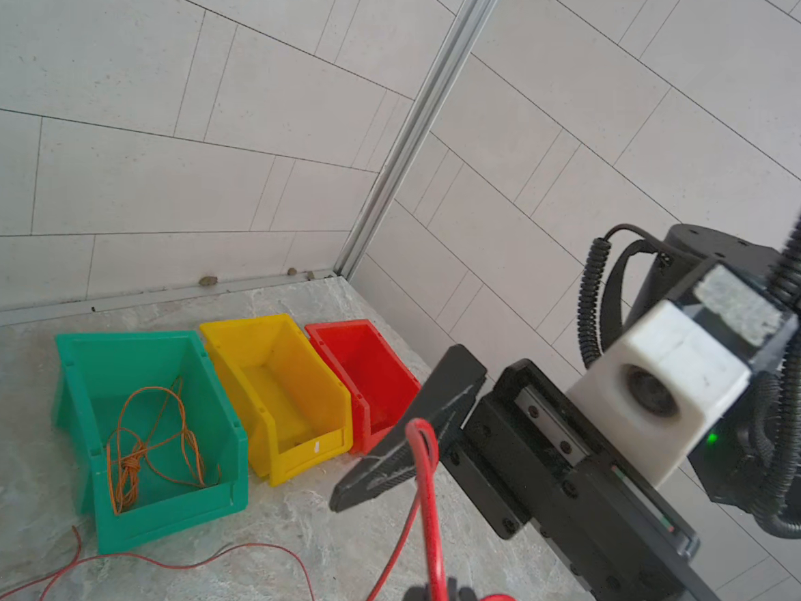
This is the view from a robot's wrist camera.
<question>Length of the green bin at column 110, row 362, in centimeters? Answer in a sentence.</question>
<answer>The maximum extent of the green bin at column 110, row 362 is roughly 18.1 centimeters.</answer>
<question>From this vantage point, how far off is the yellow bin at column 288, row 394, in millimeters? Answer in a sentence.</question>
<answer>Looking through the camera, the yellow bin at column 288, row 394 is about 594 millimeters away.</answer>
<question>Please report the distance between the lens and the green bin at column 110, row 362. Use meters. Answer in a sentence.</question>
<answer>Measured from the camera, the green bin at column 110, row 362 is 0.438 meters away.</answer>
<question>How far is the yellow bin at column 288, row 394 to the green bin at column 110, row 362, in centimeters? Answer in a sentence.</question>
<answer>In the real scene, the yellow bin at column 288, row 394 and the green bin at column 110, row 362 are separated by 20.0 centimeters, point to point.</answer>
